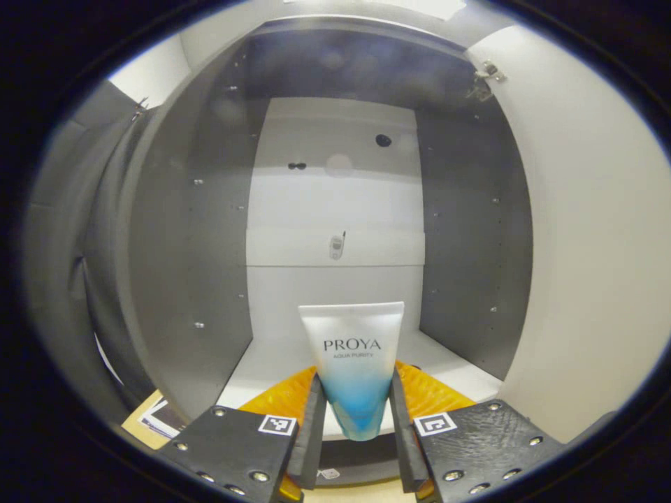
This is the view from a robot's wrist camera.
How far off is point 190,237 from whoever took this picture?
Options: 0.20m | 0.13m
0.20m

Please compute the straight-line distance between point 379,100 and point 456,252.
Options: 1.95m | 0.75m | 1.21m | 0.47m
0.47m

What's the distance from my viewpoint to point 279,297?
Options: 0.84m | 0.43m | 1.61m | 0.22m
0.43m

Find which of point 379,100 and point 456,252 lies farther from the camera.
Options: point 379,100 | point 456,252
point 379,100

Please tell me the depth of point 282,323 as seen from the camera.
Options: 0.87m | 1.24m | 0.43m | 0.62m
0.43m

